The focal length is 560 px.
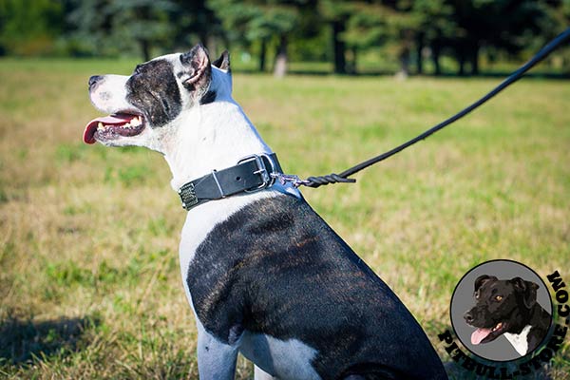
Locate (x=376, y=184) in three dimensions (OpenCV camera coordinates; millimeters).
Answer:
(1211, -69, 7414)

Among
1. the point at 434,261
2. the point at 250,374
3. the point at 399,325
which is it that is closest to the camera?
the point at 399,325

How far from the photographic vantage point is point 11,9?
2677 inches

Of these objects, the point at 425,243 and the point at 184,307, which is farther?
the point at 425,243

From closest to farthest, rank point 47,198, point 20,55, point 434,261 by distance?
point 434,261, point 47,198, point 20,55

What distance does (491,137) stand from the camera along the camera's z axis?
38.4 feet

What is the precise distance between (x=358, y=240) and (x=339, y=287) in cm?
303

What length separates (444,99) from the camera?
1891cm

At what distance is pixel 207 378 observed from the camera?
7.66 feet

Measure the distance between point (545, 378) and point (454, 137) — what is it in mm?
8912

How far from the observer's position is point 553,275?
3.31 metres

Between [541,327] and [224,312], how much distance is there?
187cm

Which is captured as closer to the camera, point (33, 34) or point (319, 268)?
point (319, 268)

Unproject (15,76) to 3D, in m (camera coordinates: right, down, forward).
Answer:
(-12.96, -5.46, 27.00)

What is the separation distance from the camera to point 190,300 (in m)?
2.36

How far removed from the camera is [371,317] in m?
2.19

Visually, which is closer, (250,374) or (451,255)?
(250,374)

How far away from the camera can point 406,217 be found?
19.7 ft

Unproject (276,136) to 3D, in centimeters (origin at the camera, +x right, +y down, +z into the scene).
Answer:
(-16, -107, 1116)

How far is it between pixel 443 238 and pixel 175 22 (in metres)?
38.9

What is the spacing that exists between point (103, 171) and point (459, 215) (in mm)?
4884

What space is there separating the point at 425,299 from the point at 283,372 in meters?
2.01

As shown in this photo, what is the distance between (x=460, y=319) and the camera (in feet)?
9.96
